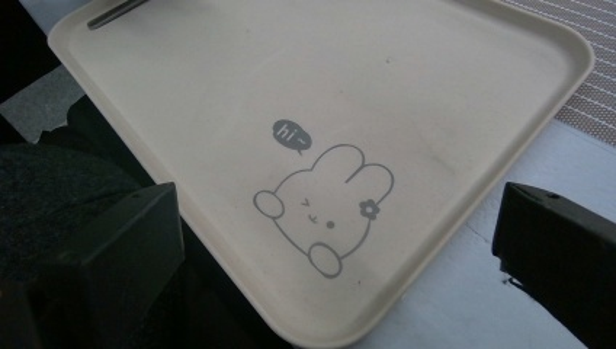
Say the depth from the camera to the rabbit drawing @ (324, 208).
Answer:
approximately 18.3 cm
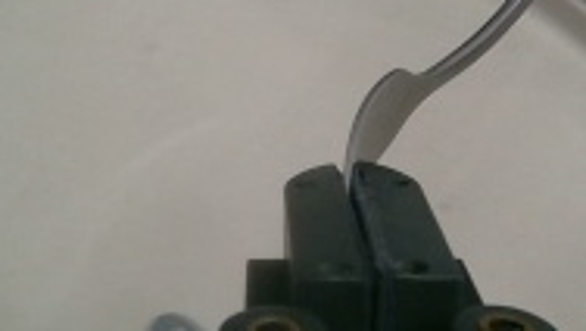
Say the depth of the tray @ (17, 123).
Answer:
approximately 24.0 cm
